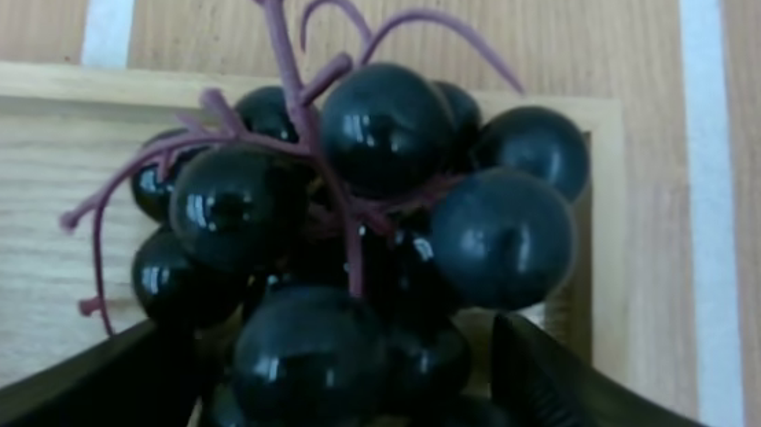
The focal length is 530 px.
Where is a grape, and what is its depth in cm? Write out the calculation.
Position in the image: (378, 129)
Opposite edges: (327, 157), (444, 99)
Size in pixels = sqrt((444 - 327)^2 + (157 - 99)^2) = 131 px
Real size: about 2.0 cm
Depth = focal length * real size / size in pixels = 530 * 2.0 / 131 = 8.1 cm
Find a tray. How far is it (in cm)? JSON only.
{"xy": [43, 212], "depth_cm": 12.6}
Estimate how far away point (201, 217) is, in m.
0.075
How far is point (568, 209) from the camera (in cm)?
7.9
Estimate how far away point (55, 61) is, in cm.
14.0
